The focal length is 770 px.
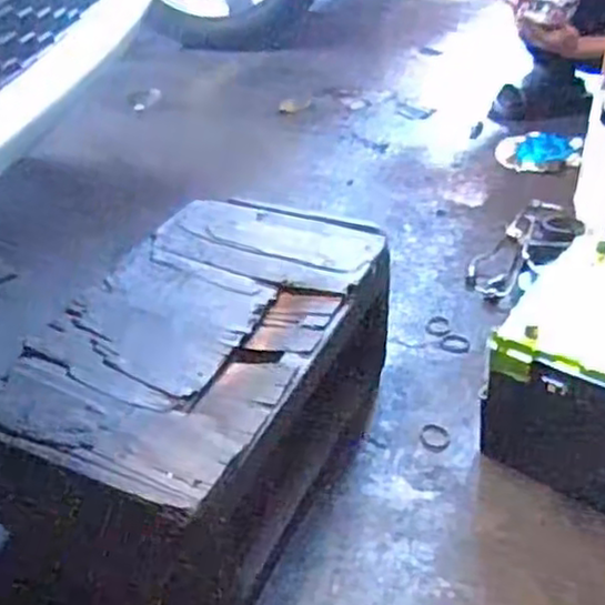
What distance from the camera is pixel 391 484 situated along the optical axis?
100.0 centimetres

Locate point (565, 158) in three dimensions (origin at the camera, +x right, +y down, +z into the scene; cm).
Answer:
(56.4, -31.0, 168.8)

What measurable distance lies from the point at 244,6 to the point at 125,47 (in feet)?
1.28

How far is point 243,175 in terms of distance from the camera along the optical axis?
6.901ft

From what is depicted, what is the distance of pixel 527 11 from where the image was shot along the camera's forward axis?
5.208 ft

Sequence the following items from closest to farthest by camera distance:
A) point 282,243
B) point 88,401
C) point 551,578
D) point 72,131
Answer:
point 88,401
point 551,578
point 282,243
point 72,131

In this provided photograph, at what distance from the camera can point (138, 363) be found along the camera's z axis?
2.835 ft

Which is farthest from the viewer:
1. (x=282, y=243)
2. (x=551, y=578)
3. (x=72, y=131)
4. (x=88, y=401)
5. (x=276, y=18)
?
(x=276, y=18)

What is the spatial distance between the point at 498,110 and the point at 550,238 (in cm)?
70.7

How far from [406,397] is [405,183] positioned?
0.66m

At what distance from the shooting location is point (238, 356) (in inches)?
35.15

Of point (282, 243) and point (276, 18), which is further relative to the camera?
point (276, 18)

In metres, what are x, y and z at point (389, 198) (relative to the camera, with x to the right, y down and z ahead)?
(0.178, -0.215, 1.599)

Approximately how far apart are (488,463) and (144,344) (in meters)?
0.48

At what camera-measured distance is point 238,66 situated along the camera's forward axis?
2160mm

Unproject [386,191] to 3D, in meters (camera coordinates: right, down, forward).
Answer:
(0.176, -0.232, 1.623)

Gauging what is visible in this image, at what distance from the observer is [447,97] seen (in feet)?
6.50

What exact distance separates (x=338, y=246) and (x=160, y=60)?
4.232 ft

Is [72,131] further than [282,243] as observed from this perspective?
Yes

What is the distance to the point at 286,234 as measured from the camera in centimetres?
104.5

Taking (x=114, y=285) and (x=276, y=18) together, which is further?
(x=276, y=18)

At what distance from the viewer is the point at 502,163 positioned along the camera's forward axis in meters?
1.68

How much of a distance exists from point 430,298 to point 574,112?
0.81 m
